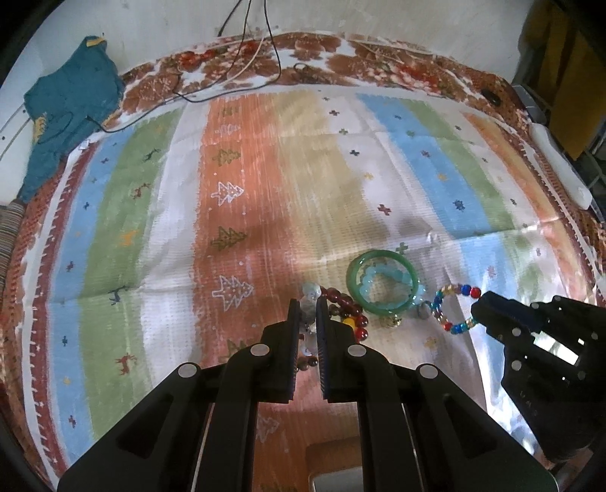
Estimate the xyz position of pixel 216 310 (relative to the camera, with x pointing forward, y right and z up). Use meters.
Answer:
(0.210, -0.089, -0.059)

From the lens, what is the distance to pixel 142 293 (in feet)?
0.669

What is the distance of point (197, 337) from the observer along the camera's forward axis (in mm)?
194

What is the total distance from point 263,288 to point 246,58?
0.630 meters

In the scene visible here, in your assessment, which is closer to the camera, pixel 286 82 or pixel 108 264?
pixel 108 264

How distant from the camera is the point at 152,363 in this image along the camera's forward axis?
17.4 cm

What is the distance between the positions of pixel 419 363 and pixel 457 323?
0.067 meters

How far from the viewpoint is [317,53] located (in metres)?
0.494

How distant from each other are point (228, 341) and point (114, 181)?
331mm

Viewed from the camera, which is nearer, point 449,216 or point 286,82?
point 449,216

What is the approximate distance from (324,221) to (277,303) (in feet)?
0.348

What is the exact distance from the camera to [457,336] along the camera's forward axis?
20.8 cm

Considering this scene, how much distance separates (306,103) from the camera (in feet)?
1.262

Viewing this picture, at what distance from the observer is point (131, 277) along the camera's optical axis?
21.2 cm

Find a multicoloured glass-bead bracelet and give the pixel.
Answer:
(453, 309)

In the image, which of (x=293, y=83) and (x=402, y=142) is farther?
(x=293, y=83)

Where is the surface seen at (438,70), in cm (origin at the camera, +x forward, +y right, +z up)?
(52.5, 44.8, 61.3)

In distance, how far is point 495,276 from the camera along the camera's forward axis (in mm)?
247
